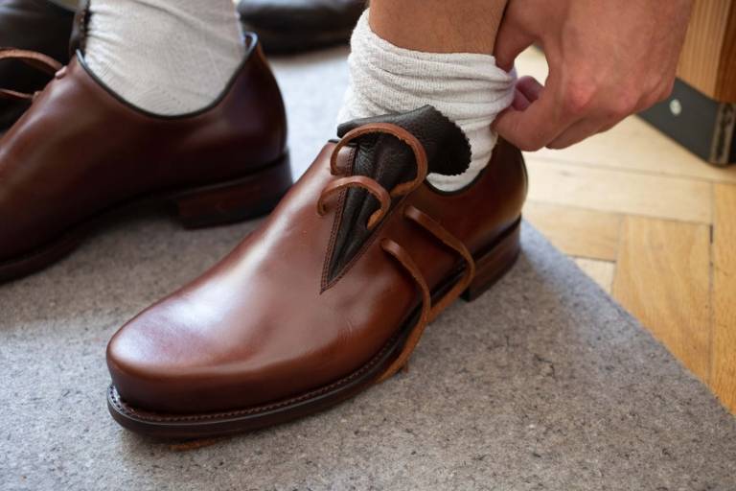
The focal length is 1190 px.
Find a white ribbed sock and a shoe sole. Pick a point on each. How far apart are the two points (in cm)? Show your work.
White ribbed sock: pixel (432, 87), depth ≈ 62.2 cm
Shoe sole: pixel (317, 396), depth ≈ 61.4 cm
Difference in the image plane ≈ 17.2 cm
Depth difference = 62.2 - 61.4 = 0.8 cm
Total distance = √(difference in the image plane² + depth difference²) = √(17.2² + 0.8²) = 17.2 cm
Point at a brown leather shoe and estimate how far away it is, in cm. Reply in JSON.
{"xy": [323, 285], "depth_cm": 61.7}
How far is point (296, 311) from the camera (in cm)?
61.0
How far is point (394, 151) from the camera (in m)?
0.607
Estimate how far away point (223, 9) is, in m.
0.779
